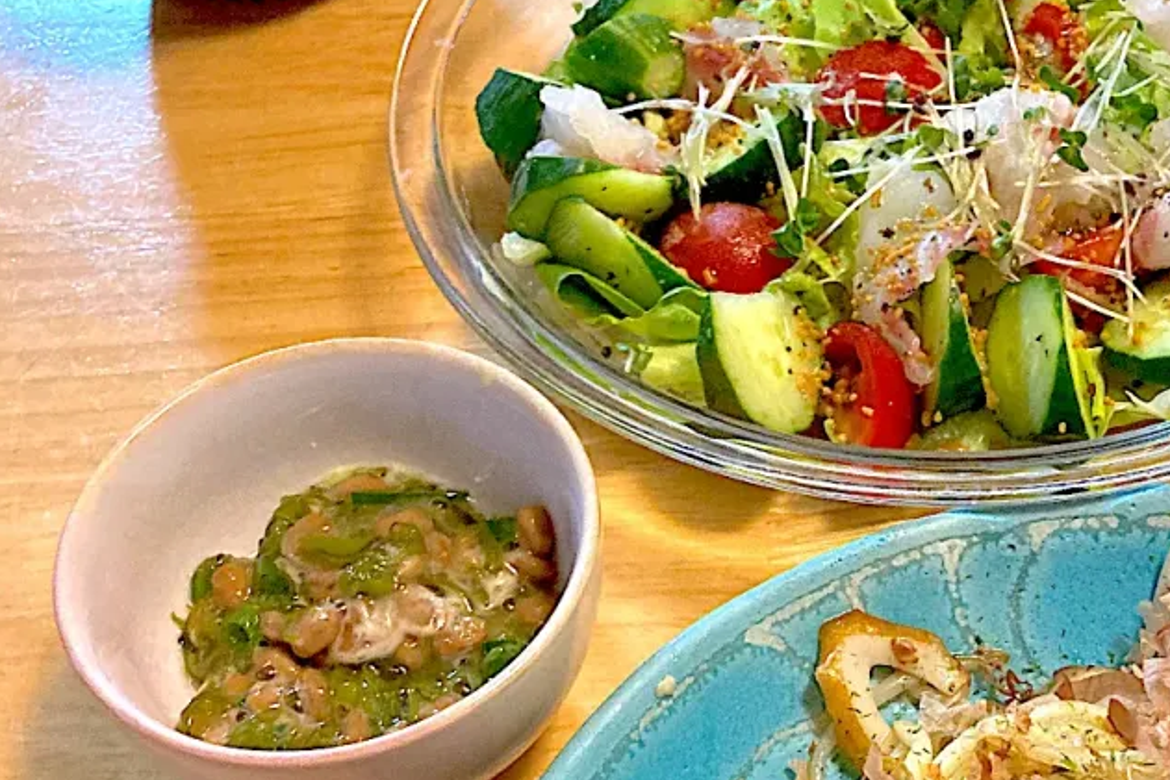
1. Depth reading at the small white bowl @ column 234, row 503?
16.3 in
